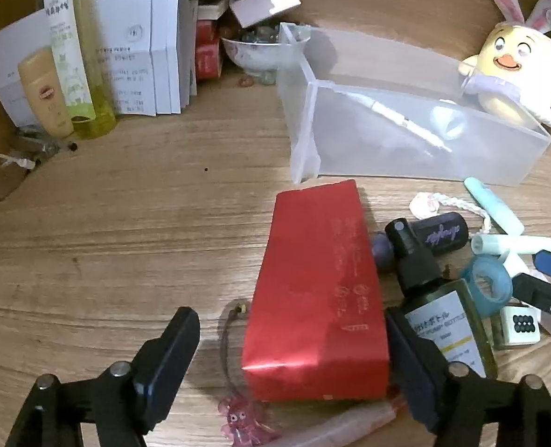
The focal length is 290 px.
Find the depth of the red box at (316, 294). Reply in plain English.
The z-distance from the camera to the red box at (316, 294) is 11.3 centimeters.

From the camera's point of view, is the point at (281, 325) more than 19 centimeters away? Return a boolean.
false

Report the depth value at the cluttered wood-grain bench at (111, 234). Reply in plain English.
The cluttered wood-grain bench at (111, 234) is at a depth of 16.7 centimeters.

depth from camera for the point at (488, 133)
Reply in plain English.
The scene depth at the point at (488, 133) is 17.2 centimeters.

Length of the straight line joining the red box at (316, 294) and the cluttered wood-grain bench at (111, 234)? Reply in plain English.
A straight line from the red box at (316, 294) to the cluttered wood-grain bench at (111, 234) would be 13.8 centimeters long.

